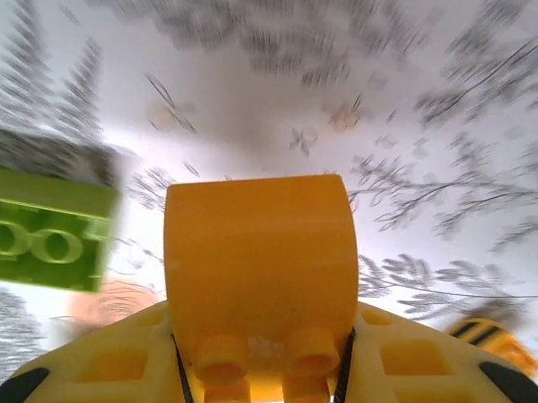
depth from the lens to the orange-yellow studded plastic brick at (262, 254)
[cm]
6.9 centimetres

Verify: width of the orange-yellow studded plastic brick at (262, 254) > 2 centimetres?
yes

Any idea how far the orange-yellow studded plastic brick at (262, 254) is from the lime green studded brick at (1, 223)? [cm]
9.9 centimetres

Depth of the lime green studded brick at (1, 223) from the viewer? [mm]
124 millimetres

